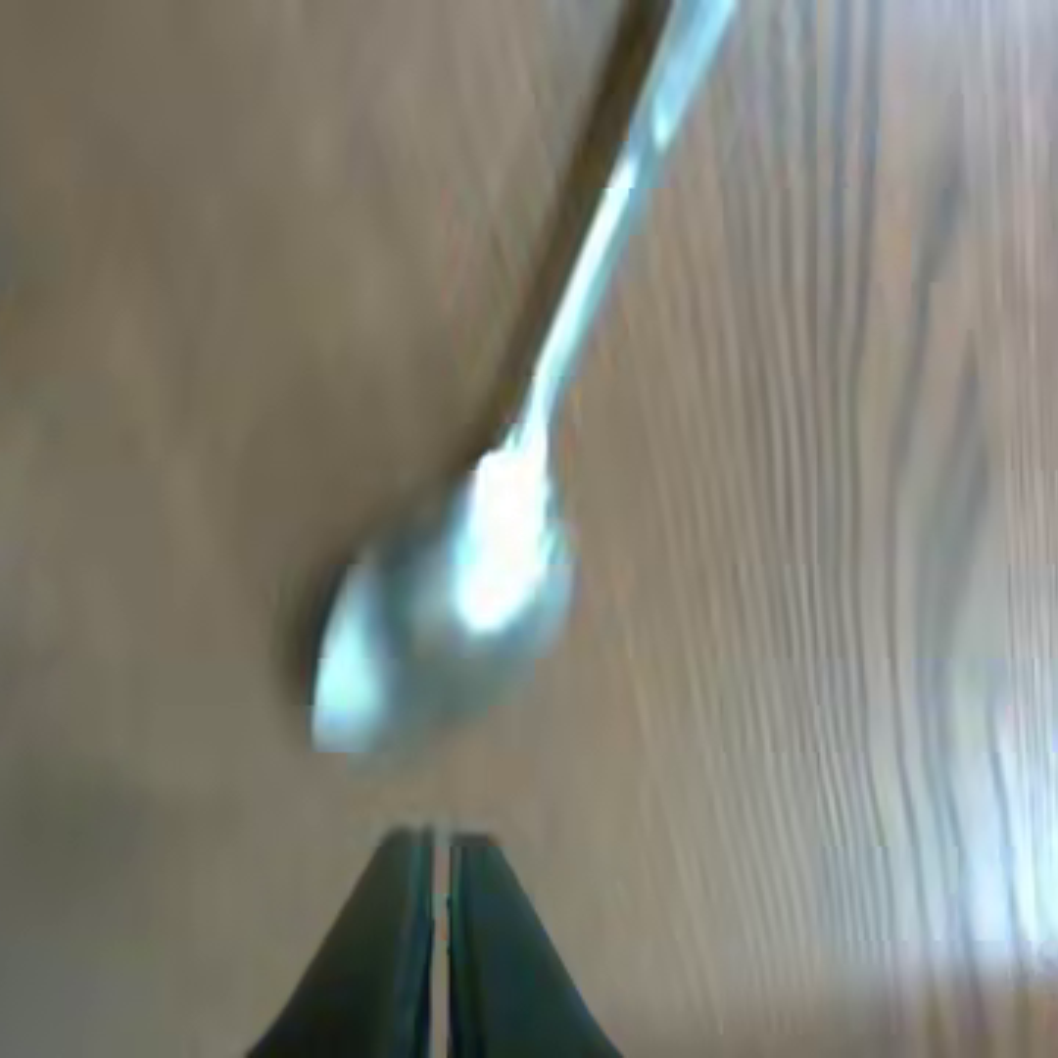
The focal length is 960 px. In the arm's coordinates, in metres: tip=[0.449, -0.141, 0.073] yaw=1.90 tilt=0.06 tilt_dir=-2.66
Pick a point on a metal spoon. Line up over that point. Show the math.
Metal spoon: pixel (442, 601)
Going straight down, the gripper lands at: (438, 559)
Gap right in the picture ≈ 0.000 m
Gap up in the picture ≈ -0.009 m
Picture right, in the arm's axes = (cos(yaw), sin(yaw)) = (cos(1.90), sin(1.90)) = (-0.323, 0.946)
Picture up, in the arm's axes = (-sin(yaw), cos(yaw)) = (-0.946, -0.323)
Move = gap right × picture right + gap up × picture up = 0.000 × (-0.323, 0.946) + (-0.009) × (-0.946, -0.323) = (0.009, 0.003) m
New position = tip + move = (0.449, -0.141) + (0.009, 0.003) = (0.458, -0.138) m
Distance to move = √(0.009² + 0.003²) = 0.009 m
Lined up already (within 0.02 m)? 0.009 < 0.02, so yes
